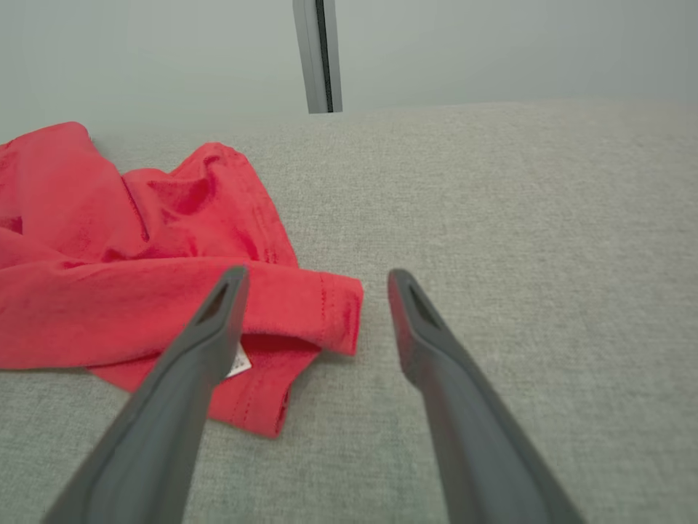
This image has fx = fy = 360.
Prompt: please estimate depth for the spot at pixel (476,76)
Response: Roughly 59.2 centimeters.

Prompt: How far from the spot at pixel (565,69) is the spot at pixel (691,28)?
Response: Roughly 17.2 centimeters.

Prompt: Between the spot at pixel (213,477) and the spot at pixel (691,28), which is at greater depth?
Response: The spot at pixel (691,28).

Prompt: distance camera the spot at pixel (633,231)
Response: Roughly 19.5 centimeters.

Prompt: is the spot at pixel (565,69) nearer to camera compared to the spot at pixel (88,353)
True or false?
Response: False.

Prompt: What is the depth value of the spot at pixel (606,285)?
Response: Roughly 17.0 centimeters.

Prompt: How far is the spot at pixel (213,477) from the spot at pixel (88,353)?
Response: Roughly 7.9 centimeters.

